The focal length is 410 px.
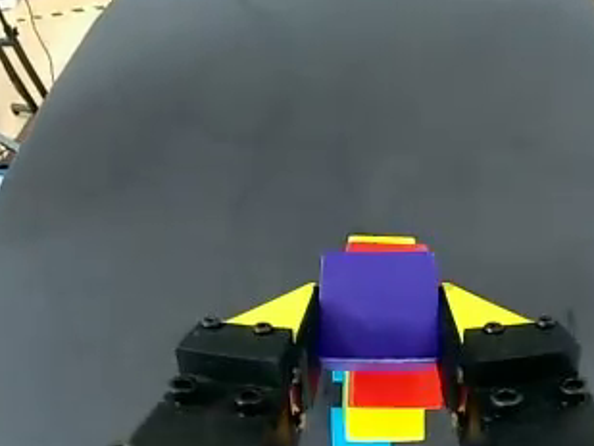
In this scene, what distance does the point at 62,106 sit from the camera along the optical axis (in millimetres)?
375

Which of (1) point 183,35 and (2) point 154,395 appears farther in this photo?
(1) point 183,35

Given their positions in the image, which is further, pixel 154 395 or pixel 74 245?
pixel 74 245

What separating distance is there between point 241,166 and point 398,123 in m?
0.130

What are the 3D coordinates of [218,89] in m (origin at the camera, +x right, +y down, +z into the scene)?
(-0.076, -0.118, 0.354)

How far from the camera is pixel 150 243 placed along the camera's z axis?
0.291 metres

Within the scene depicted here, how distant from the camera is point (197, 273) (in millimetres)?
276

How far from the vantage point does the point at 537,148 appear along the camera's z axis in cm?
28.3

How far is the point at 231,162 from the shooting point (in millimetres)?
314

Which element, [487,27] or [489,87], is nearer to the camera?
[489,87]

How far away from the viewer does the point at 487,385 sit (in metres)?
0.072

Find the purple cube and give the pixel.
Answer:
[377, 306]

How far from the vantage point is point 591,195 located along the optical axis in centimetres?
25.6

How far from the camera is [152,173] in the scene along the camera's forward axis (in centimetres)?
32.0

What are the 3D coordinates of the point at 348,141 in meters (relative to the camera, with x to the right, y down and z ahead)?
(0.040, -0.063, 0.310)

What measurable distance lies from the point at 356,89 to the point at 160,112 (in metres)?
0.180

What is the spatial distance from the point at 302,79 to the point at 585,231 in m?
0.269

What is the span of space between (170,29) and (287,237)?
0.956 feet
